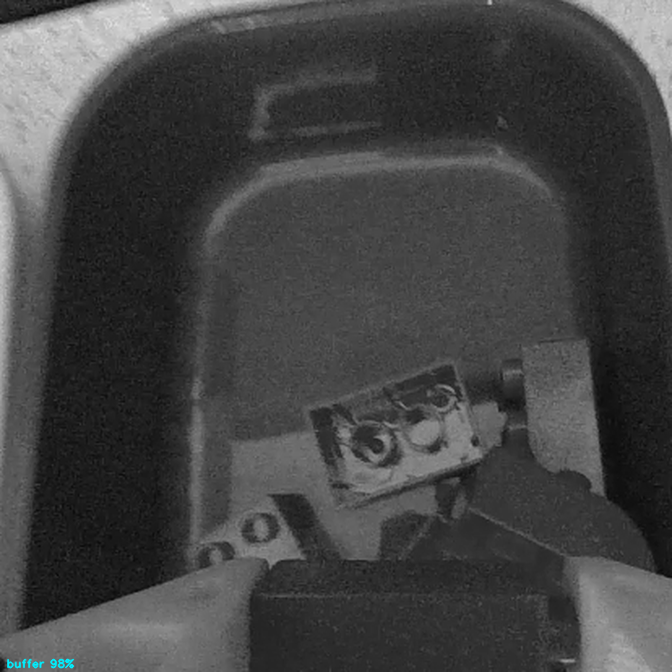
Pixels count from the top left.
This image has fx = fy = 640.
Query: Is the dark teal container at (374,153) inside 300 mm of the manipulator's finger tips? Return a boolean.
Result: True
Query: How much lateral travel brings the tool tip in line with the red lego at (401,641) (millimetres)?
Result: 2 mm left.
